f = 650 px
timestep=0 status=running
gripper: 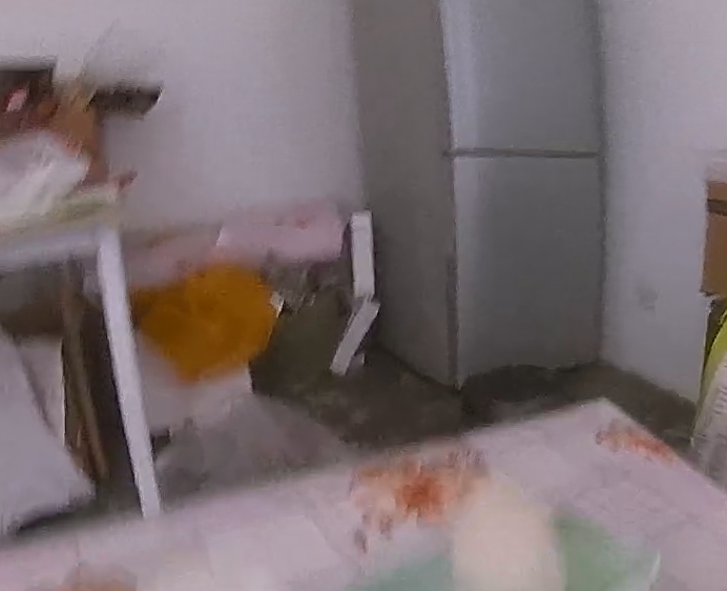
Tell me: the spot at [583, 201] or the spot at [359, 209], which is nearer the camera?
The spot at [583, 201]
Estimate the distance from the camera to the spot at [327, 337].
201 centimeters
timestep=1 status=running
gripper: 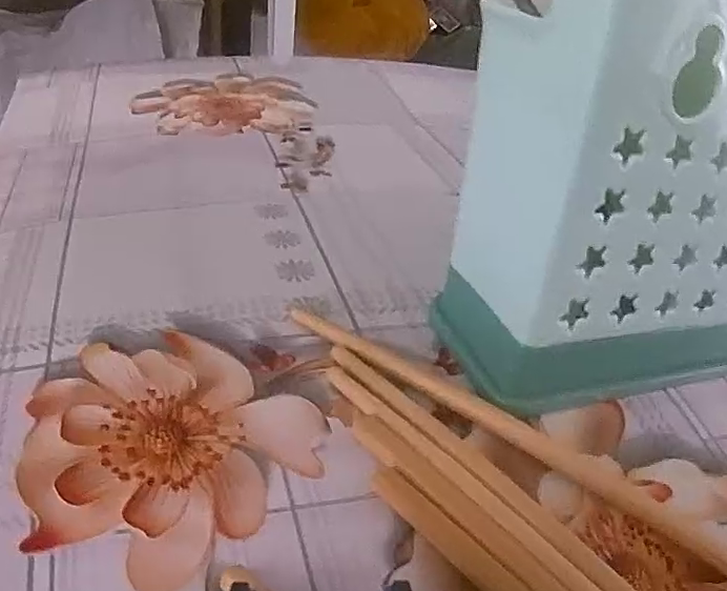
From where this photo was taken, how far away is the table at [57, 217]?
25 centimeters
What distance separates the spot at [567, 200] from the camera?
14 centimeters
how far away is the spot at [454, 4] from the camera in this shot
174 centimeters
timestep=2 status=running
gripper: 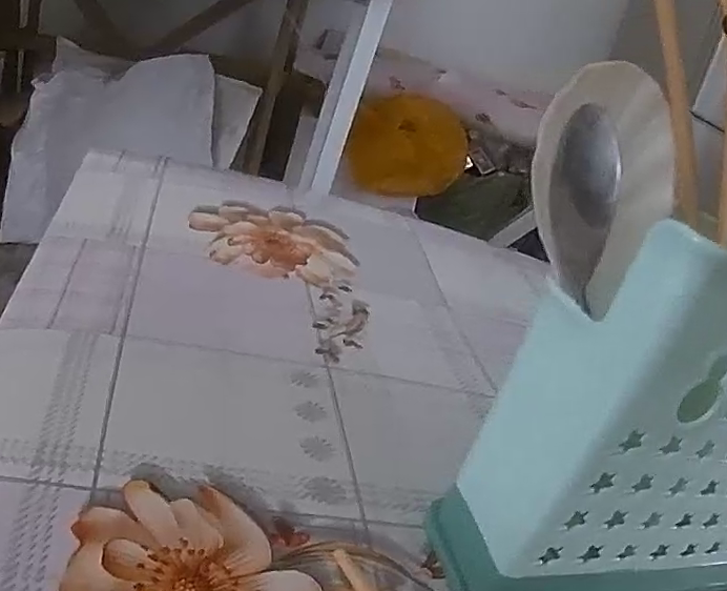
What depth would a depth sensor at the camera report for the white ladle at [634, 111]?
18 centimeters
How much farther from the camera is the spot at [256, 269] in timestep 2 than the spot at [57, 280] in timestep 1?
16 centimeters
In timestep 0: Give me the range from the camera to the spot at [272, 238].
194 centimeters
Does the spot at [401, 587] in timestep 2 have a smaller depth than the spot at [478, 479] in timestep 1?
No
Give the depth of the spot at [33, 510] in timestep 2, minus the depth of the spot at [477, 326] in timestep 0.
-168 centimeters
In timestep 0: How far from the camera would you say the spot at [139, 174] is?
192 centimeters
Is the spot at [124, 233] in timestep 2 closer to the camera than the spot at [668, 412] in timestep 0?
Yes
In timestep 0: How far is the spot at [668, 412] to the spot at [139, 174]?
174 centimeters
